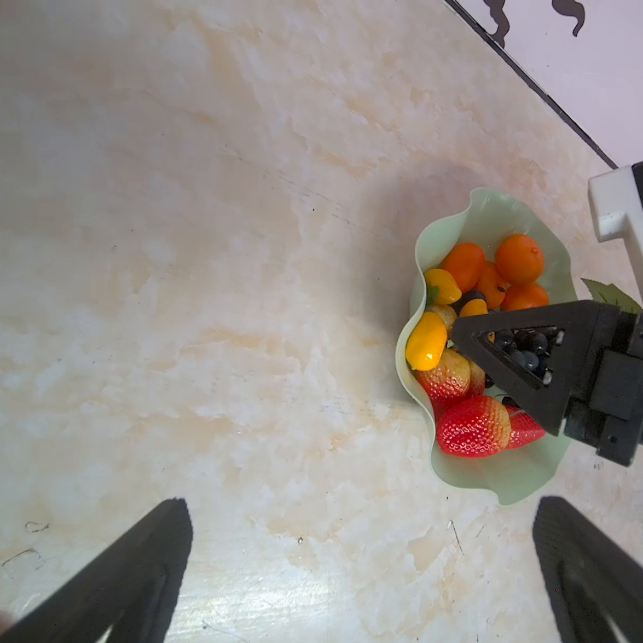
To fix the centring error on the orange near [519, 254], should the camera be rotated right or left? right
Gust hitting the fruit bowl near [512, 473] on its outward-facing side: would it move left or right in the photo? left
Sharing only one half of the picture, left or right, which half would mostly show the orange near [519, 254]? right
